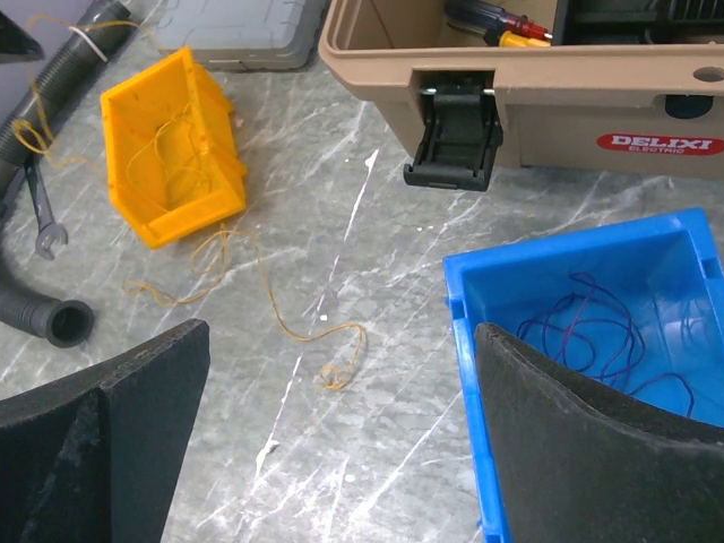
Is the separation between the point at [129, 430] and the camera under 20 centimetres?
A: Yes B: No
A: Yes
Of the two, the point at [441, 460] and the point at [119, 153], which one is farther back?
A: the point at [119, 153] B: the point at [441, 460]
A: the point at [119, 153]
I need to know if the point at [382, 121] is closer than 90 centimetres to the camera.
A: No B: Yes
B: Yes
Tell me which of the point at [339, 361] and the point at [550, 83] is more distant from the lens.
A: the point at [550, 83] B: the point at [339, 361]
B: the point at [339, 361]
